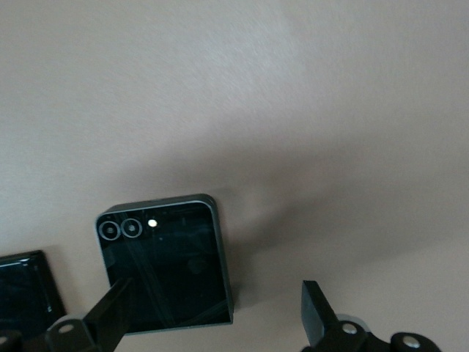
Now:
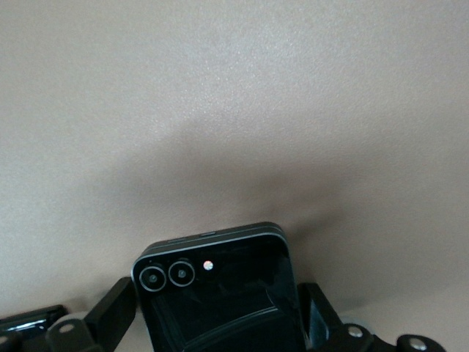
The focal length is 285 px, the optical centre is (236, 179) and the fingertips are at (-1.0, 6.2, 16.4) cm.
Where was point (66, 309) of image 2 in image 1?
[44, 253]
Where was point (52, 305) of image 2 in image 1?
[33, 250]
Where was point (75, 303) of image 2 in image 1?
[52, 249]
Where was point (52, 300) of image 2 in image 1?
[33, 246]
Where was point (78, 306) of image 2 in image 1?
[54, 251]
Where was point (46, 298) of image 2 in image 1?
[29, 244]
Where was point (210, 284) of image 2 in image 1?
[153, 237]
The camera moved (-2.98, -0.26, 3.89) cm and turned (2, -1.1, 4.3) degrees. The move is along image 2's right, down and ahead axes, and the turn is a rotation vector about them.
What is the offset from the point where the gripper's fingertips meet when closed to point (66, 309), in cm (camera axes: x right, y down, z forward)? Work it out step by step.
Match in image 1: (44, 253)
Lens distortion: small
Corrected for the turn = (44, 253) rotated by (-2, 1.1, -4.3) degrees = (56, 277)
Parallax in y = 277 - 309 = -32 px
Pixels from centre = 277 - 179 = 98 px
Depth = (focal length * move down - pixels from centre * move ahead) / parallax = (285 * (-0.26) - 98 * 3.89) / (-32) = (-74.1 - 381.22) / (-32) = -455.32 / (-32) = 14.2 cm
Right of the camera: about -8.6 cm
Down from the camera: about 6.6 cm
From the fingertips = (right, down, depth) - fingertips = (-8.6, 6.6, 14.2) - (-1.0, 6.2, 16.4) = (-7.6, 0.4, -2.2) cm
Between the fingers? no
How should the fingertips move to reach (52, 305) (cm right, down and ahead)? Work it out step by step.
Match in image 1: (33, 250)
Lens distortion: small
Corrected for the turn = (33, 250) rotated by (-2, 1.1, -4.3) degrees = (45, 274)
Parallax in y = 274 - 305 = -31 px
Pixels from centre = 274 - 179 = 95 px
Depth = (focal length * move down - pixels from centre * move ahead) / parallax = (285 * (-0.26) - 95 * 3.89) / (-31) = (-74.1 - 369.55) / (-31) = -443.65 / (-31) = 14.3 cm
Right of the camera: about -9.4 cm
Down from the camera: about 6.4 cm
From the fingertips = (right, down, depth) - fingertips = (-9.4, 6.4, 14.3) - (-1.0, 6.2, 16.4) = (-8.4, 0.2, -2.1) cm
Between the fingers? no
